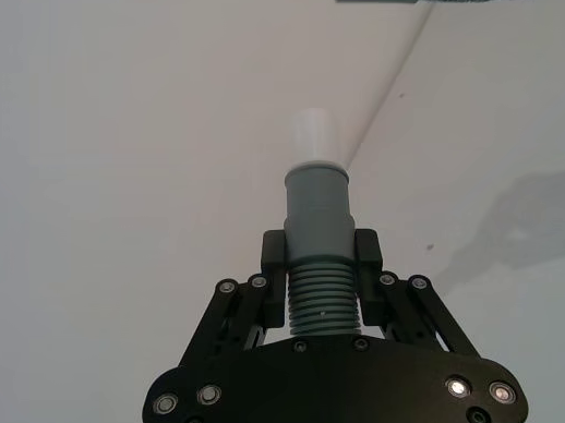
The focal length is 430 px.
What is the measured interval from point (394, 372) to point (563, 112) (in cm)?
38.2

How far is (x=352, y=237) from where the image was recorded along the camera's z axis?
0.494 ft

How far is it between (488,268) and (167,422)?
27.7 cm

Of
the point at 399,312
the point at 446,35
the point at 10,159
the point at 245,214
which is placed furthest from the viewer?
the point at 446,35

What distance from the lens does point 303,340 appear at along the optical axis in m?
0.105

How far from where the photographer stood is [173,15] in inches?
16.85

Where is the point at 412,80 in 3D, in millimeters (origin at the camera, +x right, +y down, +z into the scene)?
(190, -192, 608)

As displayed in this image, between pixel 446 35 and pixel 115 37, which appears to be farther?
pixel 446 35

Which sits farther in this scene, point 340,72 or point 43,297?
point 340,72

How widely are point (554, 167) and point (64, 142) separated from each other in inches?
15.76

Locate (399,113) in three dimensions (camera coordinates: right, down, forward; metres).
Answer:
(0.156, -0.130, 0.558)

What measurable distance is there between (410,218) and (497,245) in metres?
0.095

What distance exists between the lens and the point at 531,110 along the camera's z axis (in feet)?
1.313

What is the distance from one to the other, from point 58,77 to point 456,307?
14.26 inches

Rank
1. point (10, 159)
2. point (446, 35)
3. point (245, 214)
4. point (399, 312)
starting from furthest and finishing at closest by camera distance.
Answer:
point (446, 35) → point (245, 214) → point (10, 159) → point (399, 312)

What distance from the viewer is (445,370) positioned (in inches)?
3.71

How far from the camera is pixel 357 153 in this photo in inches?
21.69

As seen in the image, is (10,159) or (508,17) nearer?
(10,159)

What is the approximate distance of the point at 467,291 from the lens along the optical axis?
302mm

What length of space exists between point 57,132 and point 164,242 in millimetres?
128

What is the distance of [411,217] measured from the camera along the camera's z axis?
15.64 inches

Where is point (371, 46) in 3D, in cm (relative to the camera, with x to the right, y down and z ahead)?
(13.5, -25.1, 63.6)

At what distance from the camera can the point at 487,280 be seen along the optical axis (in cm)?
29.9
